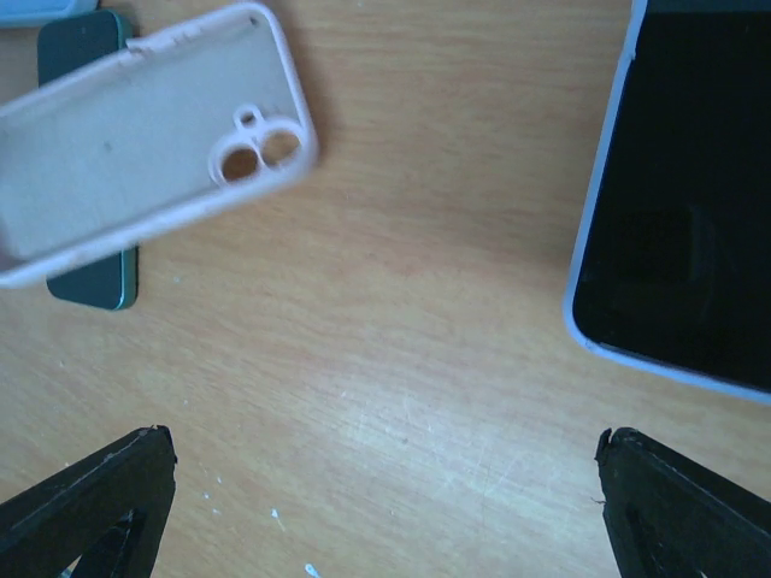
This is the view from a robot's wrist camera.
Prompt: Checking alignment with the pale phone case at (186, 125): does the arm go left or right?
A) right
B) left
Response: B

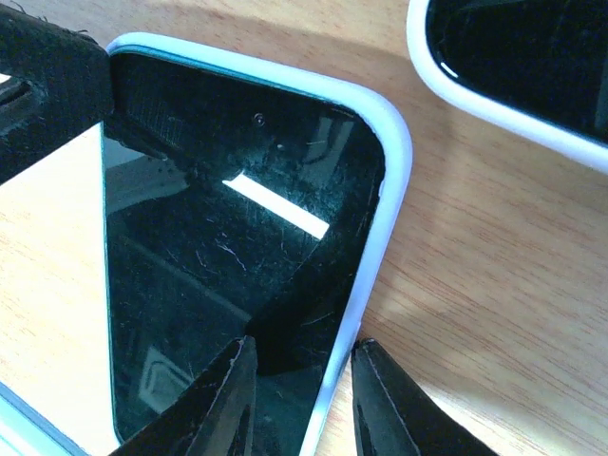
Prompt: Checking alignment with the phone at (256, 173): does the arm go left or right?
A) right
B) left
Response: B

